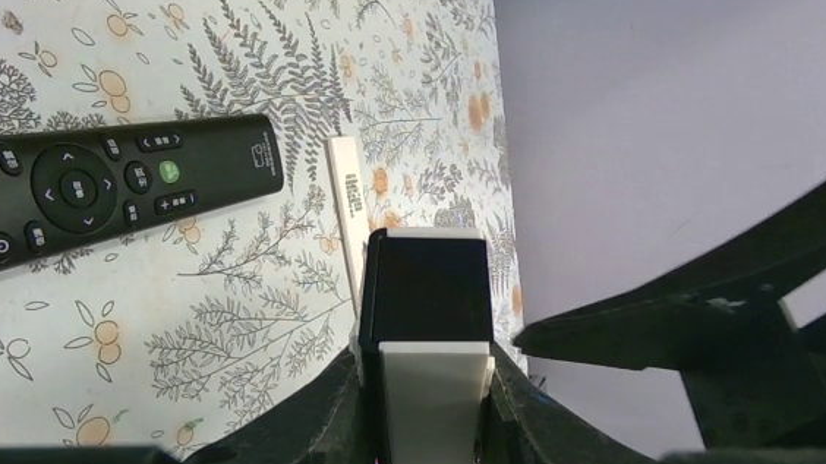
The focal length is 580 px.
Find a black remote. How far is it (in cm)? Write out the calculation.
Location: (62, 191)
Edges: (104, 128), (133, 231)
Span in pixels = sqrt((133 - 104)^2 + (231 - 128)^2) = 107 px
Actual span: about 3.7 cm
Distance from the camera = focal length * actual span / span in pixels = 580 * 3.7 / 107 = 20.1 cm
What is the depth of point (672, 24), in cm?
65.3
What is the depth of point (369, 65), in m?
0.404
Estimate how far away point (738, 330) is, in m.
0.203
